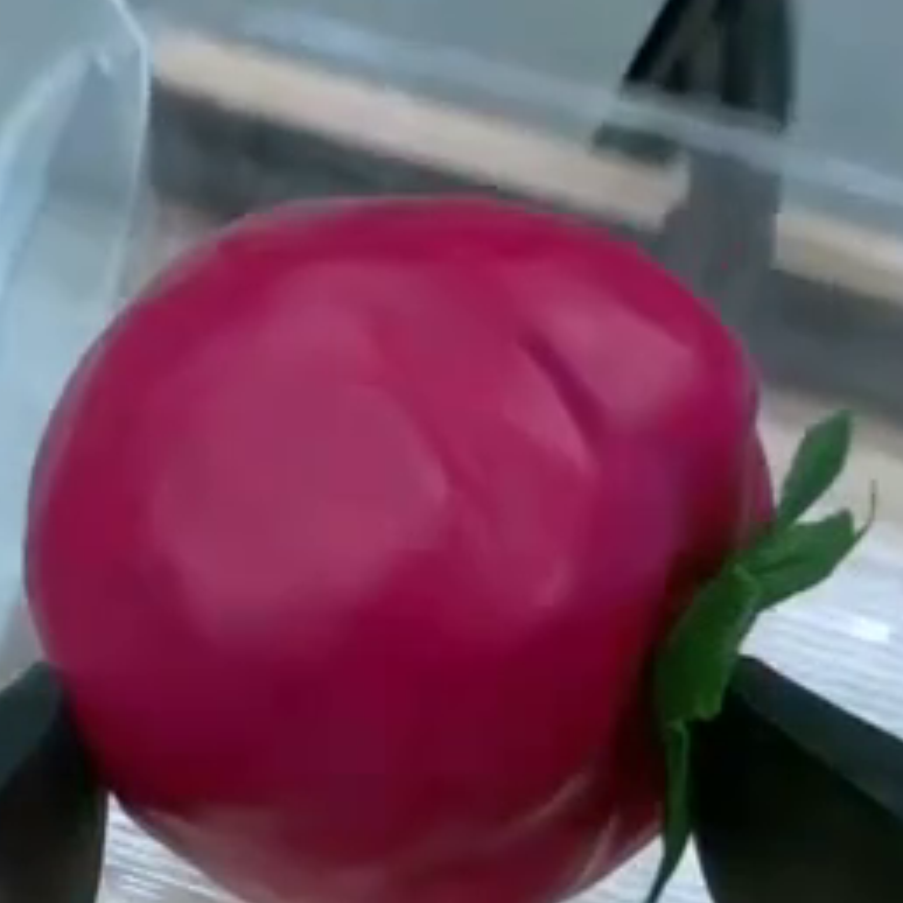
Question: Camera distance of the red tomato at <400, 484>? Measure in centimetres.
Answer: 7.8 centimetres

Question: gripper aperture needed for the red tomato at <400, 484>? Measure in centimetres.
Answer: 4.9 centimetres

